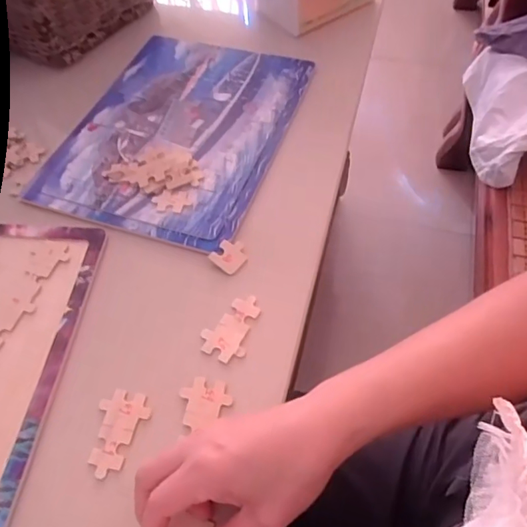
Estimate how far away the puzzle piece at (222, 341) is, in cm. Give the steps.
Edges: (225, 313), (224, 363)
True span ≈ 4.0 cm
Span in pixels = √((225 - 224)² + (363 - 313)²) = 50 px
Focal length ≈ 500 px
Depth = focal length · true span / span in pixels = 500 · 4.0 / 50 = 40.0 cm
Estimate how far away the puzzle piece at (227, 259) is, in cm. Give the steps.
Edges: (242, 243), (218, 268)
True span ≈ 3.0 cm
Span in pixels = √((242 - 218)² + (268 - 243)²) = 35 px
Depth = focal length · true span / span in pixels = 500 · 3.0 / 35 = 42.9 cm
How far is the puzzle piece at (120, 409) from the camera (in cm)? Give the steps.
Edges: (99, 408), (150, 408)
True span ≈ 3.8 cm
Span in pixels = 150 - 99 = 51 px
Depth = focal length · true span / span in pixels = 500 · 3.8 / 51 = 37.3 cm
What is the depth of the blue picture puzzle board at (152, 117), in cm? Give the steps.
Edges: (23, 200), (314, 65)
True span ≈ 34.2 cm
Span in pixels = √((314 - 23)² + (200 - 65)²) = 321 px
Depth = focal length · true span / span in pixels = 500 · 34.2 / 321 = 53.3 cm
